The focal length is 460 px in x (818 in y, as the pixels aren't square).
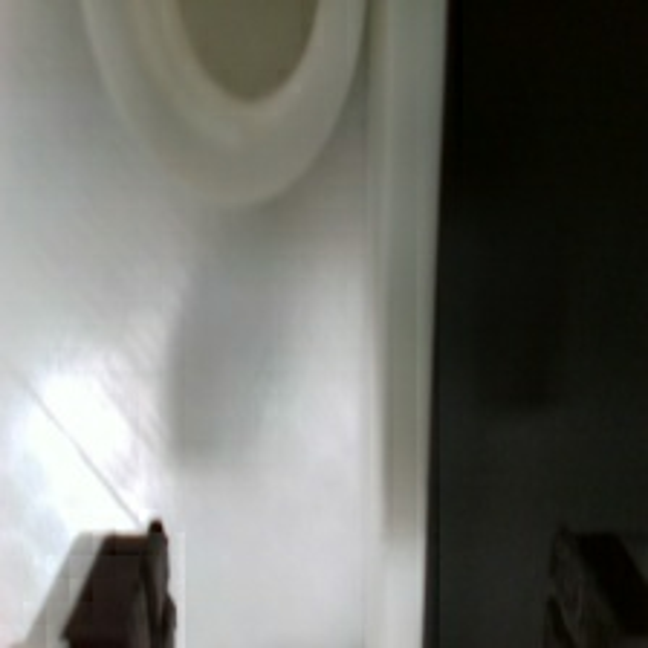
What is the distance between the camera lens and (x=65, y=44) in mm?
89

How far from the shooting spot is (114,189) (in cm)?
9.5

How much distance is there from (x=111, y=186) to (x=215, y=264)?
23mm

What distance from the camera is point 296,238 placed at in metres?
0.10

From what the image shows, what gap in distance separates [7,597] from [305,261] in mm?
90

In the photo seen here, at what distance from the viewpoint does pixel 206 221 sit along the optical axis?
97mm

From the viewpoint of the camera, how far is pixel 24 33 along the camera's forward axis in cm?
8.9

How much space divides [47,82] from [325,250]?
0.191ft

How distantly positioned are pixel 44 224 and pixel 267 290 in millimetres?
47

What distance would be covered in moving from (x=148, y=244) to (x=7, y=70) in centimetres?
3.2

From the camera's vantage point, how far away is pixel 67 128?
0.09 meters

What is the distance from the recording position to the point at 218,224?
0.318 feet

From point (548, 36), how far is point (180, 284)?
81 millimetres

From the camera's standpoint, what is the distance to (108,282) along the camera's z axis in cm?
9.9

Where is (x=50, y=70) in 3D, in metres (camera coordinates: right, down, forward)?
(-0.055, -0.028, 0.090)

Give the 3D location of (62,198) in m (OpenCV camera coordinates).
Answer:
(-0.055, -0.014, 0.095)

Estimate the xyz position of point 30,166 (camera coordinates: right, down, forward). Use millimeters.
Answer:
(-61, -18, 94)

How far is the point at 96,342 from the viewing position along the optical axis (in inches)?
4.01
